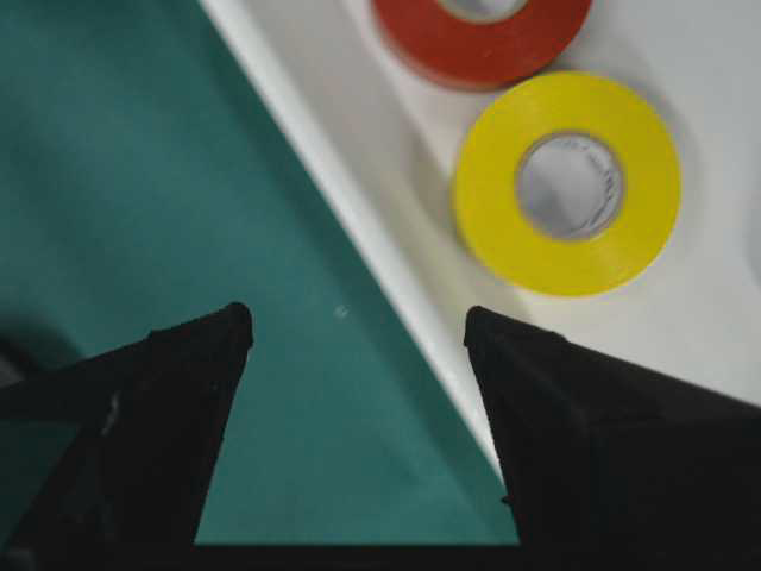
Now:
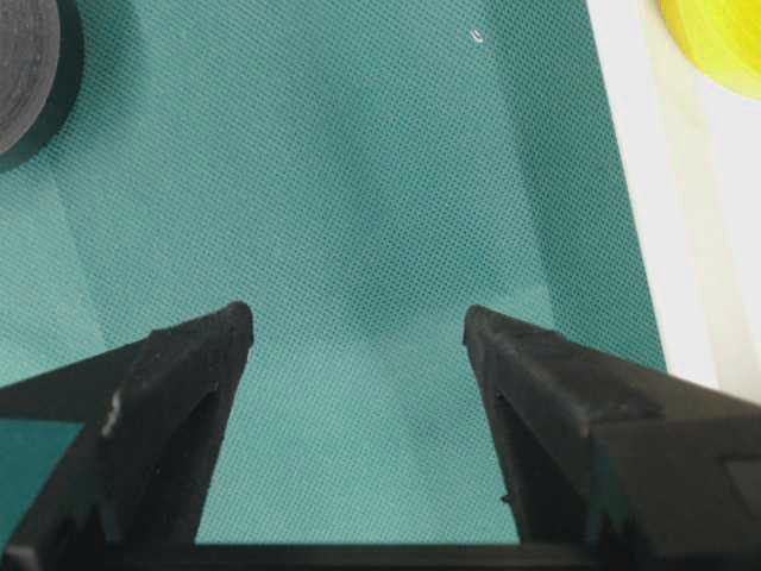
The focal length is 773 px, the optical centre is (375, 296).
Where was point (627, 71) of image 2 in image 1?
[439, 349]
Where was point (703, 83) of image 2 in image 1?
[522, 293]
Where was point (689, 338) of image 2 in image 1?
hidden
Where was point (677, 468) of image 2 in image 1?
on the gripper
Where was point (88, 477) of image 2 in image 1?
on the gripper
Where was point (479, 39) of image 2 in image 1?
[346, 311]
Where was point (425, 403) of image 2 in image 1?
out of view
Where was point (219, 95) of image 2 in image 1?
hidden
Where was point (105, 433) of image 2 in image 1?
on the gripper
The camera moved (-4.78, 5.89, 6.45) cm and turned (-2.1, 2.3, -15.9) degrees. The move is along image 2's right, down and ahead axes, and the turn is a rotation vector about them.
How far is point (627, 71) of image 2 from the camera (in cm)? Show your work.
Match in image 1: (439, 349)
Lens distortion: small
Corrected for the turn = (439, 349) rotated by (2.1, -2.3, 15.9) degrees = (395, 332)
Disparity in y = 332 - 71 = 261 px
Pixels from centre = 332 - 296 = 36 px
Depth = (focal length * move down - pixels from centre * move ahead) / disparity = (773 * 5.89 - 36 * 6.45) / 261 = (4552.97 - 232.2) / 261 = 4320.77 / 261 = 16.6 cm
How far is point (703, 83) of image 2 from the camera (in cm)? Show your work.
Match in image 1: (522, 293)
Lens distortion: small
Corrected for the turn = (522, 293) rotated by (2.1, -2.3, 15.9) degrees = (490, 301)
Disparity in y = 301 - 83 = 218 px
Pixels from centre = 301 - 296 = 5 px
Depth = (focal length * move down - pixels from centre * move ahead) / disparity = (773 * 5.89 - 5 * 6.45) / 218 = (4552.97 - 32.25) / 218 = 4520.72 / 218 = 20.7 cm
